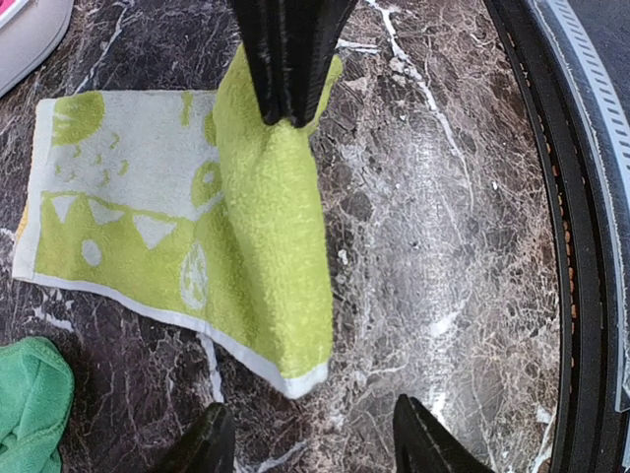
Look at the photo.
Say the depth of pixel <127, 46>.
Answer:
approx. 0.221 metres
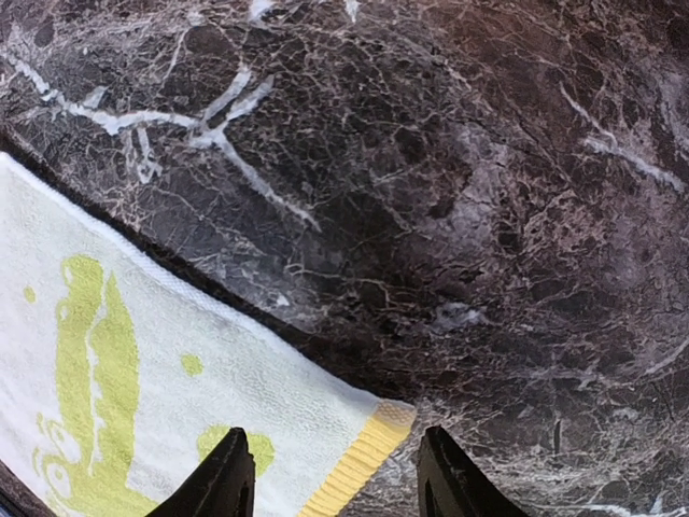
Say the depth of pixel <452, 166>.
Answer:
approx. 0.102 metres
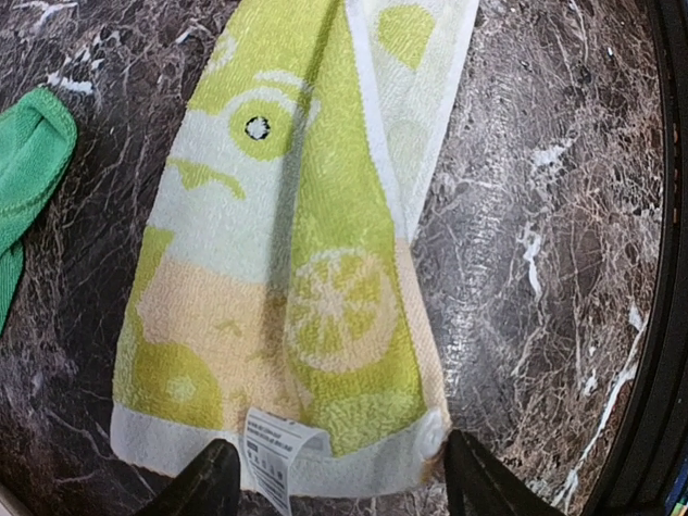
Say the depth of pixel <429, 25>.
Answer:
approx. 0.133 metres
